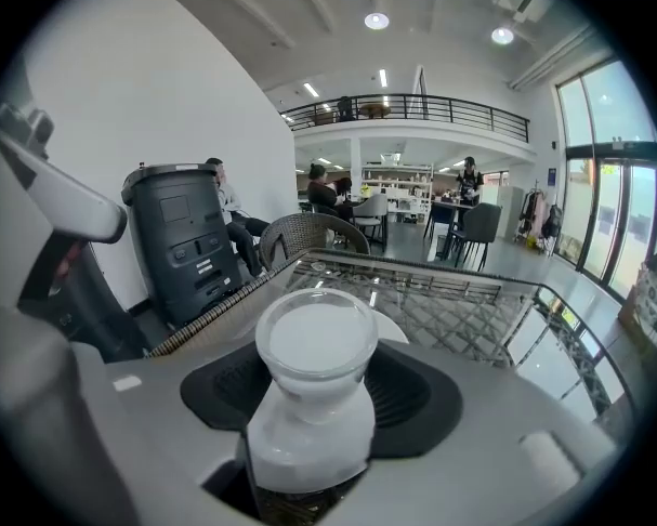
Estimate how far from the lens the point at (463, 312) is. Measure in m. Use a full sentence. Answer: Looking through the camera, the point at (463, 312) is about 0.20 meters away.
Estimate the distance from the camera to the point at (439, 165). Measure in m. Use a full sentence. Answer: The distance from the camera to the point at (439, 165) is 4.77 meters.
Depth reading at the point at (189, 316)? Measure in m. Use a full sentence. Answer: The point at (189, 316) lies at roughly 0.76 meters from the camera.
